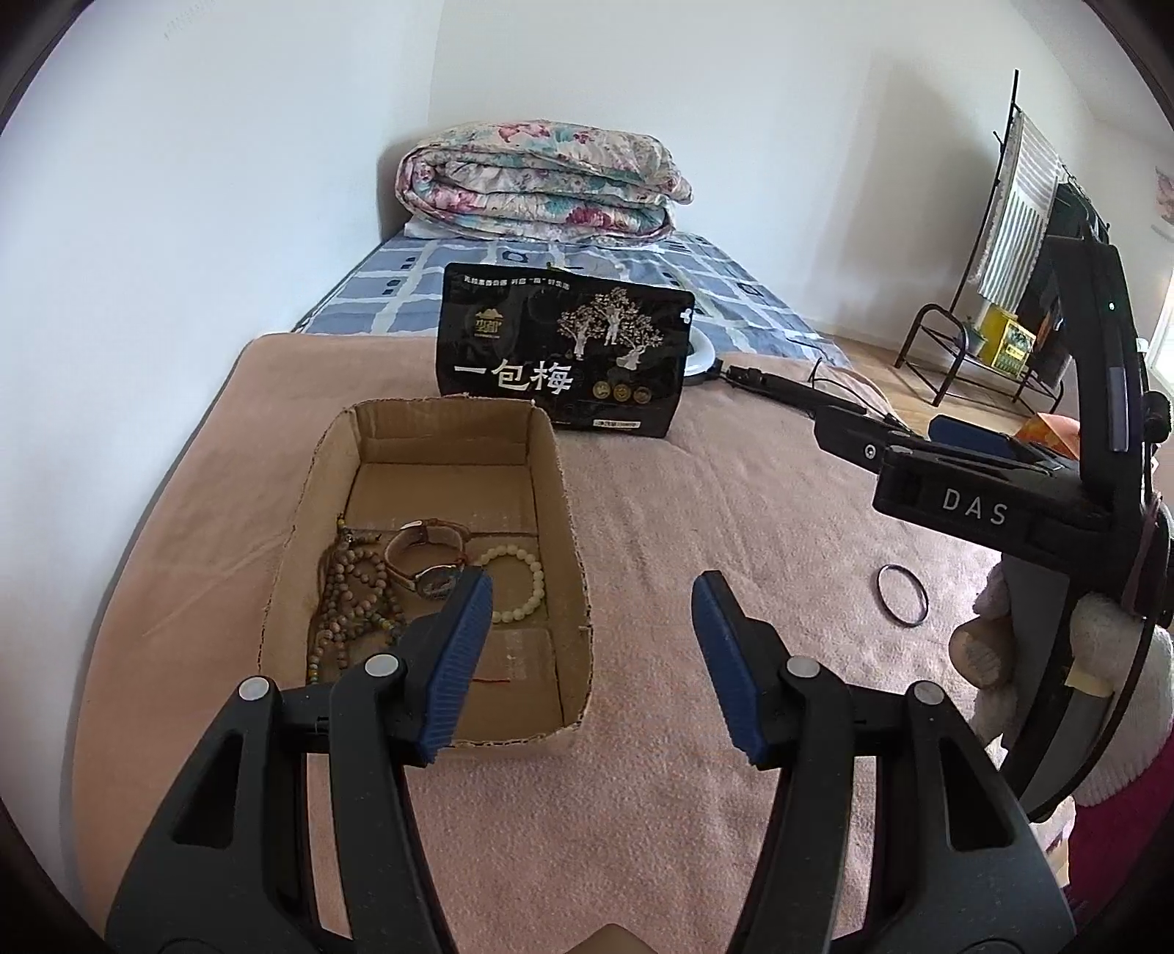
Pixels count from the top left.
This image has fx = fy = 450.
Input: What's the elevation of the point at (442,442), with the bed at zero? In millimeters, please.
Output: Its height is 22 mm.
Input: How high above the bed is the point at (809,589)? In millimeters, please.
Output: Its height is 0 mm.
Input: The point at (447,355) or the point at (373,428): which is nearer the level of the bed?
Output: The point at (373,428) is lower.
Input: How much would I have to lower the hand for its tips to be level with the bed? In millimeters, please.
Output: I'd estimate 160 mm.
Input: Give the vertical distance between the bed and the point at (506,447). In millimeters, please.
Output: Its height is 19 mm.
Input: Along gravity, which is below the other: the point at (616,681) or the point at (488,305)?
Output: It's the point at (616,681).
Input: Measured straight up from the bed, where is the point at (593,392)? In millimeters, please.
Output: It's 40 mm up.
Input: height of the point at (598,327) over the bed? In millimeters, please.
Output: It's 98 mm up.
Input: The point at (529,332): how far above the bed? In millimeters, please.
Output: Its height is 87 mm.
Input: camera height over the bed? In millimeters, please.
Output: The camera is at 271 mm.
